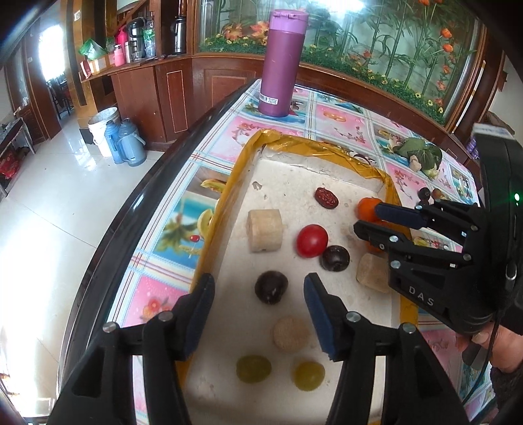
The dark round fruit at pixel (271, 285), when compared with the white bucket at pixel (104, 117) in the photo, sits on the right.
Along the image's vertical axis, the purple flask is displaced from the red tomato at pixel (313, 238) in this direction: up.
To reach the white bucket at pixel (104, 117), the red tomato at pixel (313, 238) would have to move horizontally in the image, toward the left.
